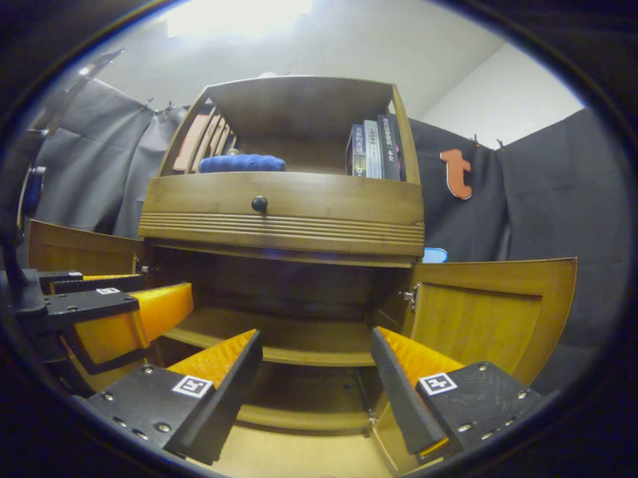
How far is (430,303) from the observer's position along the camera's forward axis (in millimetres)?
271

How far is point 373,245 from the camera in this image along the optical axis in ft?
1.010

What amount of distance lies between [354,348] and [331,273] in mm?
266

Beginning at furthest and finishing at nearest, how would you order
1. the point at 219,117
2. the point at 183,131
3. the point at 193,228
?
the point at 219,117 > the point at 183,131 > the point at 193,228

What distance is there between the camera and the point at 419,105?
2.207m

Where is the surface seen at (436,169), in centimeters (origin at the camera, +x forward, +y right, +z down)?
(79.0, 51.7, -35.0)

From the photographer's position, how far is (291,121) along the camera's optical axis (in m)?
0.582

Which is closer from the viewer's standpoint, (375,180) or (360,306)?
(375,180)

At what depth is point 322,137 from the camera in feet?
2.128

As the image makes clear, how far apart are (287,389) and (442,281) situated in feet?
2.070

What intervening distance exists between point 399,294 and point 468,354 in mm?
229

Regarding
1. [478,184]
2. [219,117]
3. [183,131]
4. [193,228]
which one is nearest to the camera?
[193,228]

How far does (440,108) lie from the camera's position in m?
1.936

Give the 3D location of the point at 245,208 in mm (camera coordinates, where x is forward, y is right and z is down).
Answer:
(318, -115, -56)

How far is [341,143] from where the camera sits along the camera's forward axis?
64.9 cm

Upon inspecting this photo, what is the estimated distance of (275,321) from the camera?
1.718 feet

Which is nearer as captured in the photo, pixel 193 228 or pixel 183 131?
pixel 193 228

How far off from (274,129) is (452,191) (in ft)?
2.524

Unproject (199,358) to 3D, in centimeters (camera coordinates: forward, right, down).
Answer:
(8.6, -6.7, 7.5)

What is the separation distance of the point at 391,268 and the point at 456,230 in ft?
1.746

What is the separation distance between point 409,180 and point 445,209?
515 mm

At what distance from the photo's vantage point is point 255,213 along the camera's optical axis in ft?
1.036

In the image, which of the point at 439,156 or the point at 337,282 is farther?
the point at 439,156
